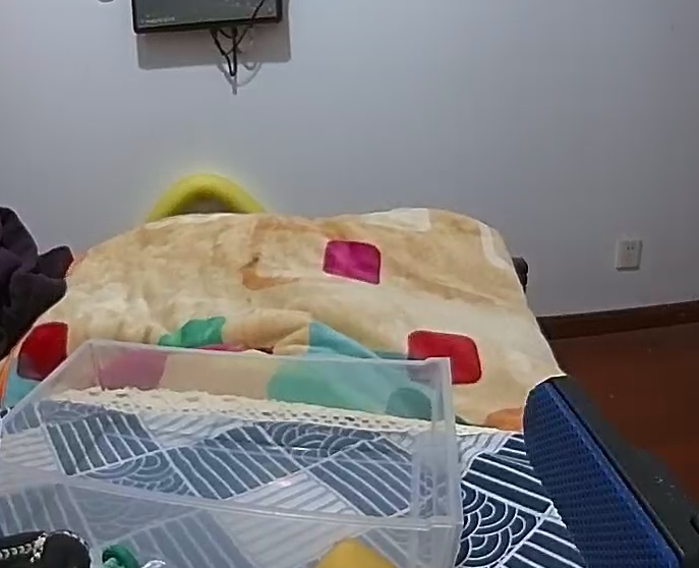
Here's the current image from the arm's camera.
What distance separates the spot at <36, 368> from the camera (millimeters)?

It's about 750 millimeters away.

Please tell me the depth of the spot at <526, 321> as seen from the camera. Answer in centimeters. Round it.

It's 84 centimeters away.

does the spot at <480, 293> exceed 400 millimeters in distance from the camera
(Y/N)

Y

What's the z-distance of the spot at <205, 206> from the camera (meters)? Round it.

Looks like 1.65 meters.

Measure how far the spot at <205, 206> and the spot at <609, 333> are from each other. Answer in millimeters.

Straight line: 1304 millimeters.

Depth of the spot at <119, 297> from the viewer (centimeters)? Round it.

Roughly 84 centimeters from the viewpoint.

